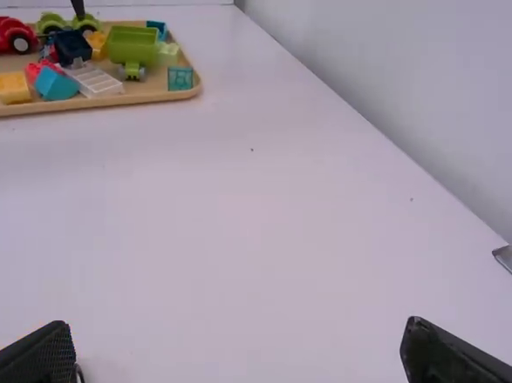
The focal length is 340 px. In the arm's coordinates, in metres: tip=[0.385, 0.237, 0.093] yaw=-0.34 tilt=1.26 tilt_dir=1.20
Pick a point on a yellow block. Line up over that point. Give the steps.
Yellow block: pixel (10, 84)
Spot straight below the gripper: below the picture
Error right in the picture ≈ -0.246 m
Error up in the picture ≈ 0.333 m
Picture right, in the arm's axes = (cos(yaw), sin(yaw)) = (cos(-0.34), sin(-0.34)) = (0.943, -0.333)
Picture up, in the arm's axes = (-sin(yaw), cos(yaw)) = (0.333, 0.943)
Move = error right * picture right + error up * picture up = -0.246 * (0.943, -0.333) + 0.333 * (0.333, 0.943) = (-0.121, 0.396) m
Goal = tip + move = (0.385, 0.237) + (-0.121, 0.396) = (0.264, 0.633) m
Distance to move = sqrt((-0.121)^2 + 0.396^2) = 0.414 m
Already lined up (within 0.02 m)? 0.414 >= 0.02, so no
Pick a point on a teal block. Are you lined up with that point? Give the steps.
Teal block: pixel (53, 86)
Spot straight below the gripper: below the picture
Error right in the picture ≈ -0.205 m
Error up in the picture ≈ 0.344 m
Picture right, in the arm's axes = (cos(yaw), sin(yaw)) = (cos(-0.34), sin(-0.34)) = (0.943, -0.333)
Picture up, in the arm's axes = (-sin(yaw), cos(yaw)) = (0.333, 0.943)
Move = error right * picture right + error up * picture up = -0.205 * (0.943, -0.333) + 0.344 * (0.333, 0.943) = (-0.079, 0.393) m
Goal = tip + move = (0.385, 0.237) + (-0.079, 0.393) = (0.306, 0.630) m
Distance to move = sqrt((-0.079)^2 + 0.393^2) = 0.401 m
Lined up (within 0.02 m)? 0.401 >= 0.02, so no
